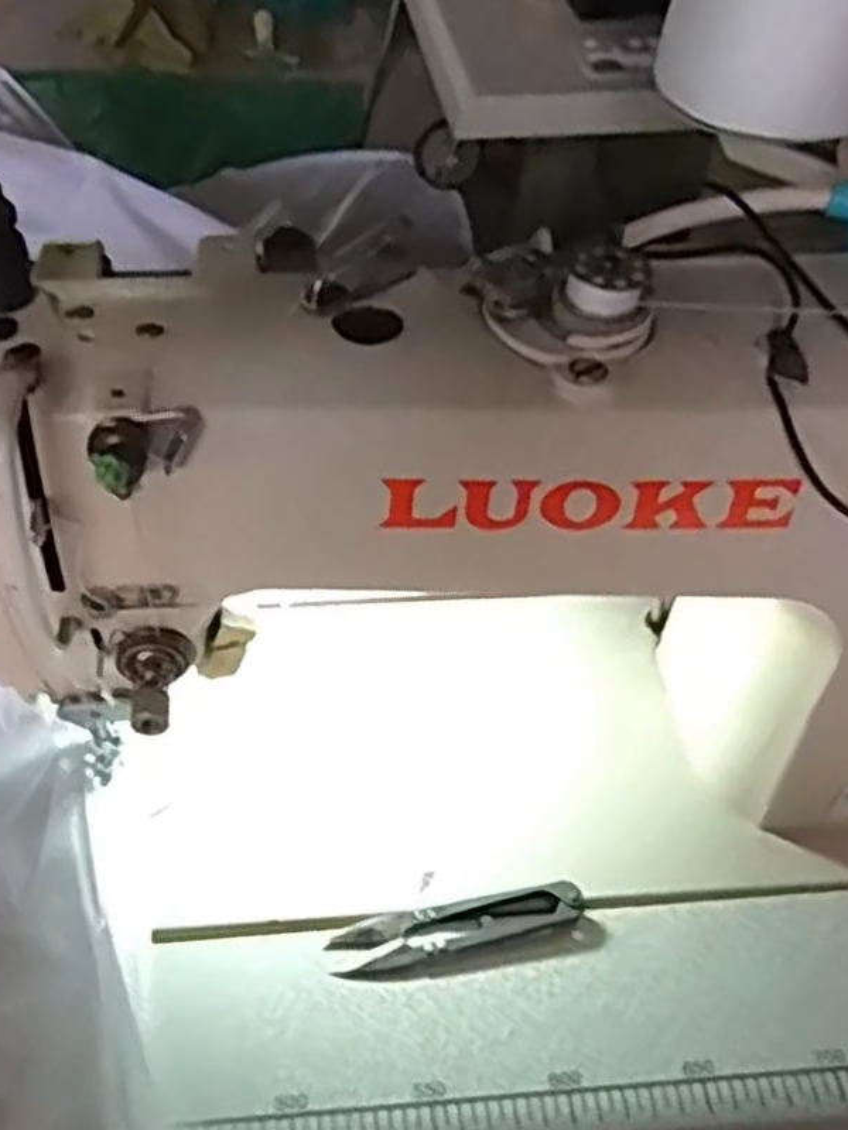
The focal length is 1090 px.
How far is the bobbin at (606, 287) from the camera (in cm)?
31.9
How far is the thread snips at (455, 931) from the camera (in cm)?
43.5
